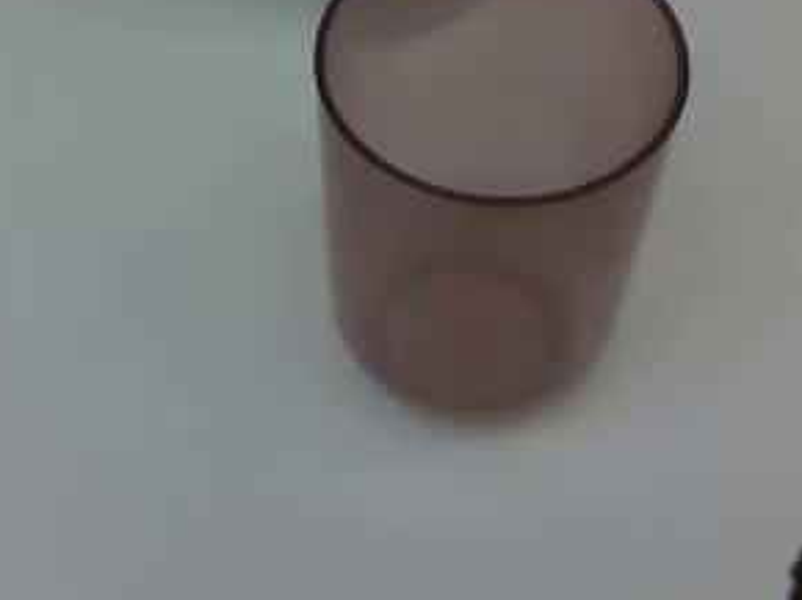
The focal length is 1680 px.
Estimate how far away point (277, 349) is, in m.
0.40
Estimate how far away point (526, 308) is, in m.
0.34
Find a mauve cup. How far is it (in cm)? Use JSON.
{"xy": [504, 67], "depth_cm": 36.1}
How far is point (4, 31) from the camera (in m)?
0.47
